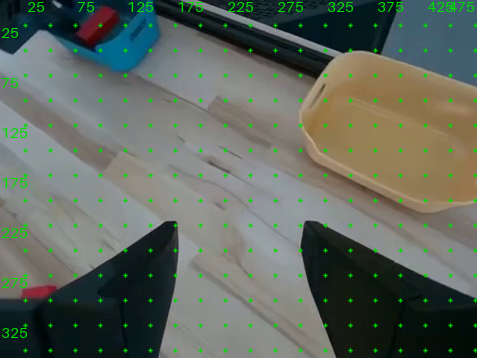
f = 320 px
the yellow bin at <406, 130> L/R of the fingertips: right
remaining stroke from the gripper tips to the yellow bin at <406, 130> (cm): 21
